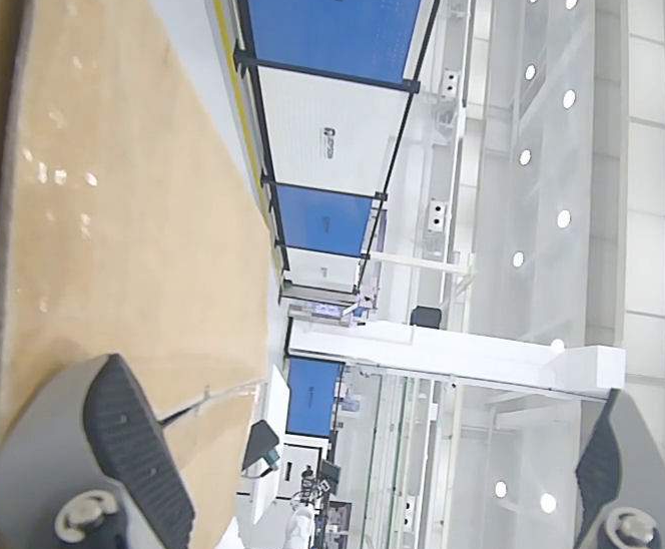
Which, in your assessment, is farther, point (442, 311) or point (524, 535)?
point (442, 311)

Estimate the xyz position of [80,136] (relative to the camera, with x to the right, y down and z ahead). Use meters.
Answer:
(-0.051, -0.027, 0.105)

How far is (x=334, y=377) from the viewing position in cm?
666.5

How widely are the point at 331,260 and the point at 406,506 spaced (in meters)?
3.694

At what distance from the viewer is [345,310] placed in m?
6.467

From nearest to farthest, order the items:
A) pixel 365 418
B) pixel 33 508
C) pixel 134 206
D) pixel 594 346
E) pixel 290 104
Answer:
pixel 33 508 → pixel 134 206 → pixel 290 104 → pixel 594 346 → pixel 365 418

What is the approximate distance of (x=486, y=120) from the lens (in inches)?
282.95

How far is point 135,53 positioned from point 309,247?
4993mm

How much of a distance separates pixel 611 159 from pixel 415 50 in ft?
12.327

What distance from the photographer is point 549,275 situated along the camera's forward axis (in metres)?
6.057

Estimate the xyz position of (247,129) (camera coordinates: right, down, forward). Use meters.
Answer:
(-0.590, -1.002, 3.667)

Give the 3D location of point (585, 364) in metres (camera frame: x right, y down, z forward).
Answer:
(2.753, 0.949, 4.950)

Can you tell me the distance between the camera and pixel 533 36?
704.7cm

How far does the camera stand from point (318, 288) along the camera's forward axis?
621.3 cm

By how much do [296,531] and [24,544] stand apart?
2.210 metres

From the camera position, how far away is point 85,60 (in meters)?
0.110

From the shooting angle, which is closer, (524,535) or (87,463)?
(87,463)

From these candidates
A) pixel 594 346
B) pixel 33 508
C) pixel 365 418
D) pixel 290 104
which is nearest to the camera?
pixel 33 508

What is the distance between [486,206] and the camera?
704.1 cm

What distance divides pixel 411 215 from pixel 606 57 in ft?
9.535

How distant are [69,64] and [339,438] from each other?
713.7 centimetres

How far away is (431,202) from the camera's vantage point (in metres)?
6.934

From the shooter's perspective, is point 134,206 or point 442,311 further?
point 442,311
